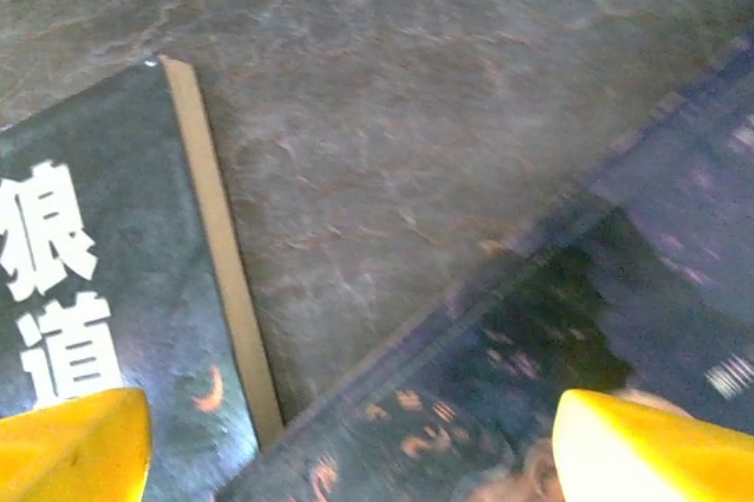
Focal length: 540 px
<question>Give me the side offset to the dark book @ 76,236, measured from the fingertips. Report lengths in inches.</question>
<answer>left: 3.8 inches</answer>
<question>How far ahead, along the approach direction, is the dark book @ 76,236 from the gripper fingers in inches?</question>
<answer>~3.9 inches</answer>
